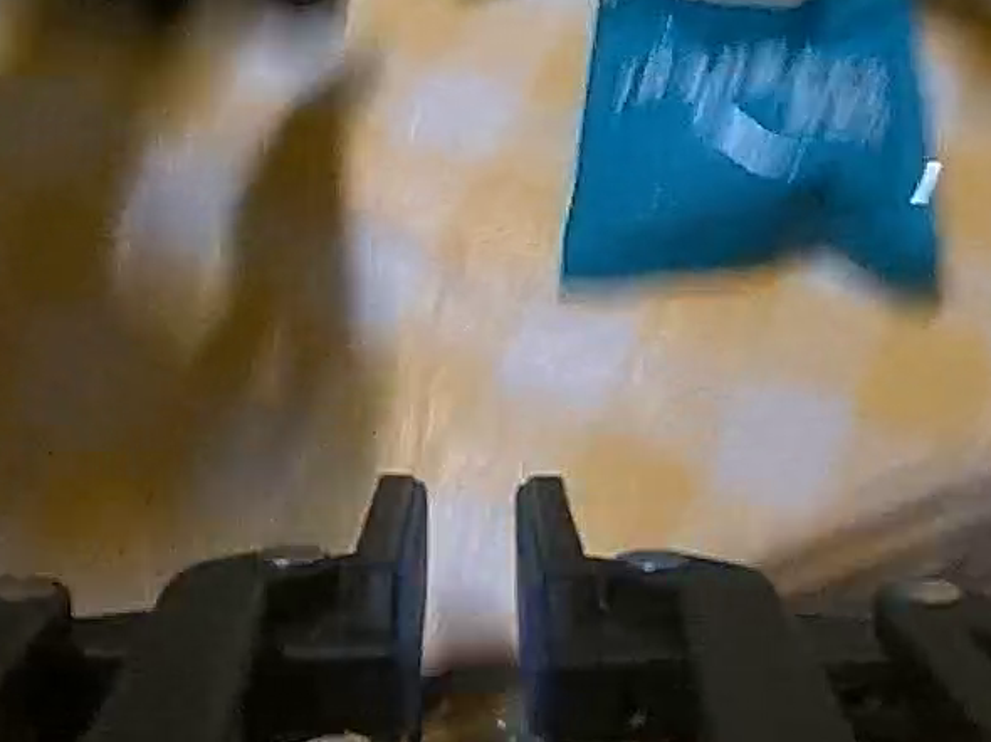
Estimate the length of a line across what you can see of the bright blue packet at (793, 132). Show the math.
Physical size ≈ 6.4 cm
Edge pixels: (578, 132), (936, 132)
Size in pixels = 936 − 578 = 358 px
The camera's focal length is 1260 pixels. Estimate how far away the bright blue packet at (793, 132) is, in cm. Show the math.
Distance from the camera = focal length × physical size / size in pixels = 1260 × 6.4 / 358 = 22.5 cm
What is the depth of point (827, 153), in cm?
20.6
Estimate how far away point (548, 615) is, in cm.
9.5
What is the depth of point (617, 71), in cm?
22.7
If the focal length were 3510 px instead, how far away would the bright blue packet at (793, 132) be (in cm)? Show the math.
Distance from the camera = focal length × physical size / size in pixels = 3510 × 6.4 / 358 = 62.7 cm
